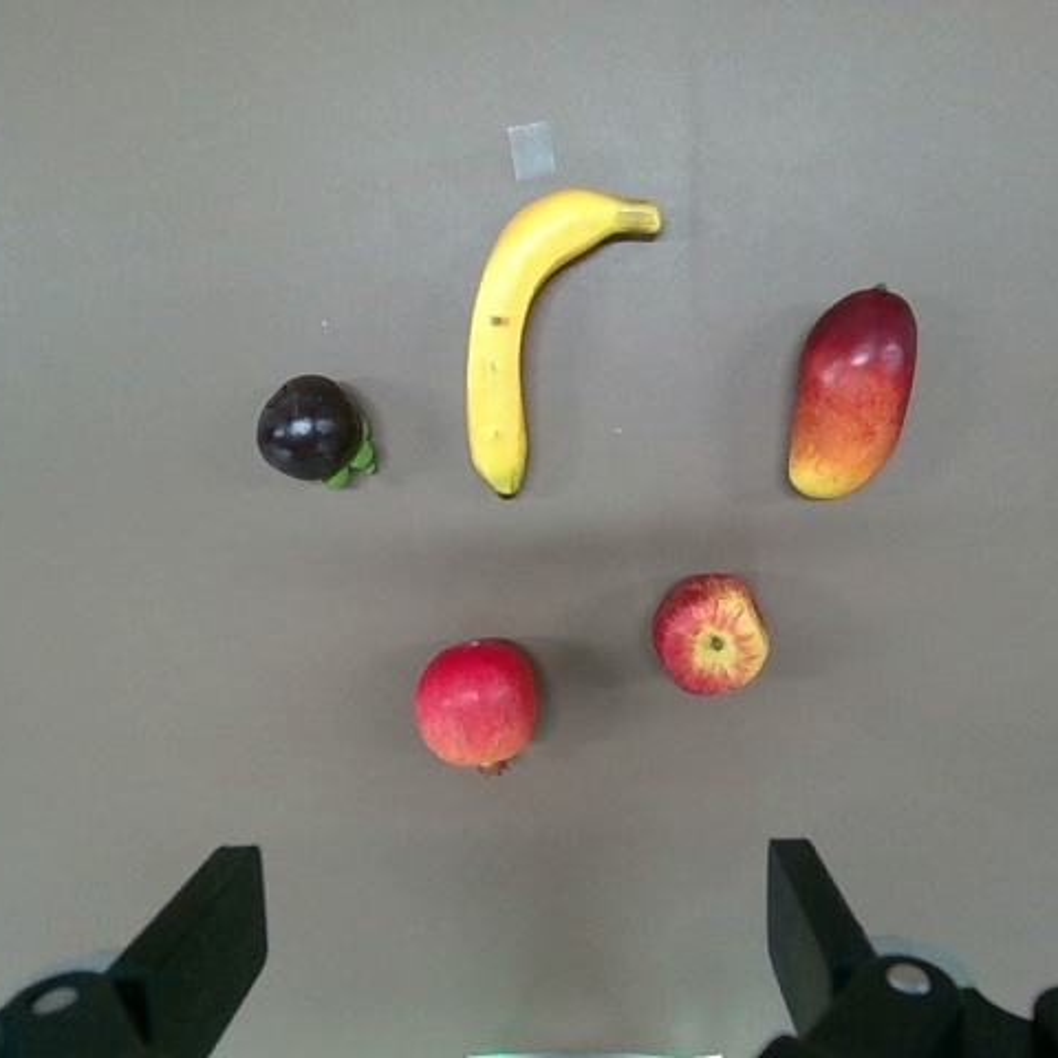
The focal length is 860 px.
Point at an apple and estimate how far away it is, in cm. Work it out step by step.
Location: (708, 627)
Opposite edges: (686, 578), (730, 688)
Size in the image = √((730 − 686)² + (688 − 578)²) = 118 px
True size ≈ 7.0 cm
Depth = focal length × true size / size in the image = 860 × 7.0 / 118 = 51.0 cm
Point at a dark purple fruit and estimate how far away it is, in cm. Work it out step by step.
Location: (311, 430)
Opposite edges: (274, 395), (348, 468)
Size in the image = √((348 − 274)² + (468 − 395)²) = 104 px
True size ≈ 5.9 cm
Depth = focal length × true size / size in the image = 860 × 5.9 / 104 = 48.8 cm
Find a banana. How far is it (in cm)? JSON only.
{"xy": [560, 225], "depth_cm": 47.6}
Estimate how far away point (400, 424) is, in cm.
54.2
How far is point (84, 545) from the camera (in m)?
0.572
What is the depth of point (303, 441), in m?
0.492
